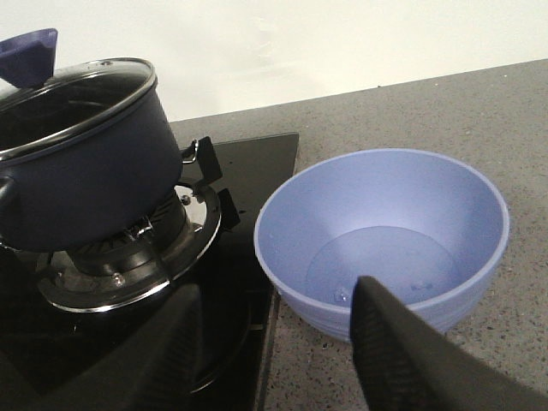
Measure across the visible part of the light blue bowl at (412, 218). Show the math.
Actual size ≈ 13.8 cm
Opposite edges: (256, 254), (508, 232)
Apparent size = √((508 - 256)² + (254 - 232)²) = 253 px
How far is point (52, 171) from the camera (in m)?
0.266
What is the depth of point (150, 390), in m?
0.072
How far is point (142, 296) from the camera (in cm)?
34.0
